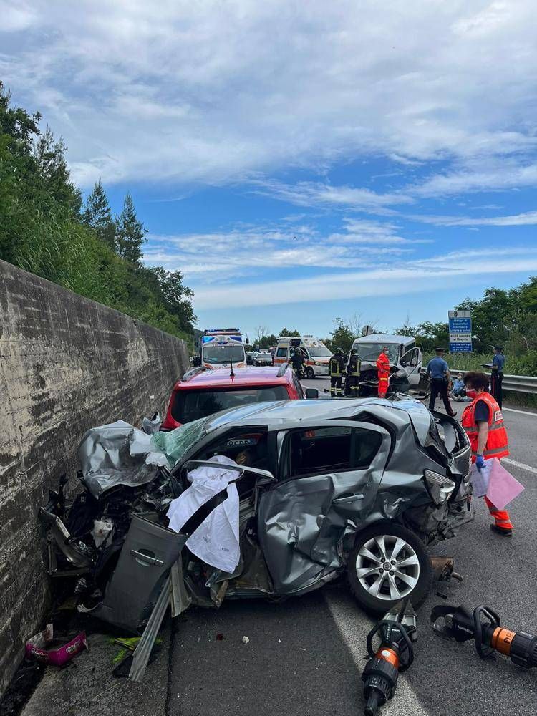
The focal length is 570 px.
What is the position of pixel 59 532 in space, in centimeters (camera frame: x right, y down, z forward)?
(-149, 124, 404)

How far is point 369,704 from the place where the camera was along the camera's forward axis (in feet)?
9.61

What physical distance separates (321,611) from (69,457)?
2622mm

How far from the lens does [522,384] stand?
1692 centimetres

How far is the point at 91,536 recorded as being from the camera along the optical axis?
414 cm

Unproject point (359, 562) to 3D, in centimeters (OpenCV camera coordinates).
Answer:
(66, 147, 407)

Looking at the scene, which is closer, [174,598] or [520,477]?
[174,598]

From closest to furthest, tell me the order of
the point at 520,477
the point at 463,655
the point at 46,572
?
the point at 463,655
the point at 46,572
the point at 520,477

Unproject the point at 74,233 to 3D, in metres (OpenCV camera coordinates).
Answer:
(-4.01, -2.58, 11.72)

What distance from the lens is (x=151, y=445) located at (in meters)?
4.65

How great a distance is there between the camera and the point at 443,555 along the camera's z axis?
503 centimetres

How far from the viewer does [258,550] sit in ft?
13.2

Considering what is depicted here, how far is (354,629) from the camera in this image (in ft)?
12.6

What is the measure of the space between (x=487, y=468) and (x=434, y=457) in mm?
1380

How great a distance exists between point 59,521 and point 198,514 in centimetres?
101

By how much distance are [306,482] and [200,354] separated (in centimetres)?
1639

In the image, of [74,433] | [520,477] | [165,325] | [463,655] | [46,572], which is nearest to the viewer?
[463,655]

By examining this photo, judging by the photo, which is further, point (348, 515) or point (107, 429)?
point (107, 429)

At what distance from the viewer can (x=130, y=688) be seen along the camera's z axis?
10.9 feet

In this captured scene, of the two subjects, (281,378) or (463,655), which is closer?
(463,655)

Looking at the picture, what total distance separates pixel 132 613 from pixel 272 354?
34.3 meters

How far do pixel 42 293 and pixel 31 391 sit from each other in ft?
4.11

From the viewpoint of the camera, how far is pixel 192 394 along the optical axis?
6105 millimetres
